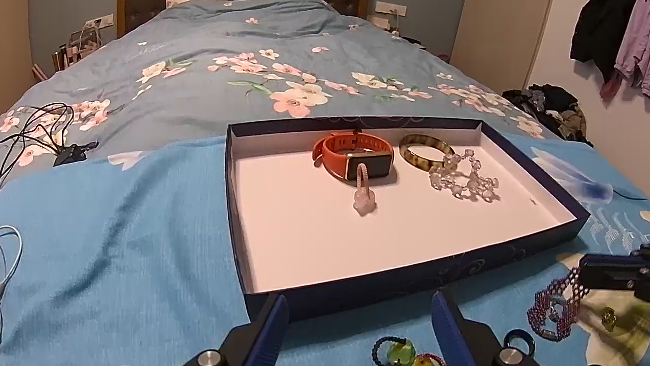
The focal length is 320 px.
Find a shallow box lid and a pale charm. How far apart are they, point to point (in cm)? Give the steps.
Shallow box lid: at (568, 230), depth: about 23.3 cm
Pale charm: at (365, 193), depth: about 23.8 cm
Gap across the image: about 18.2 cm
Depth gap = 23.8 - 23.3 = 0.5 cm
Total distance = sqrt(gap across the image^2 + depth gap^2) = sqrt(18.2^2 + 0.5^2) = 18.2 cm
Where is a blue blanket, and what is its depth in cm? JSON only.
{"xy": [101, 254], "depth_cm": 15.8}
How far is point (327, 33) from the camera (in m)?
1.399
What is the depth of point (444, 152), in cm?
33.9
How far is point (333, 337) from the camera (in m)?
0.160
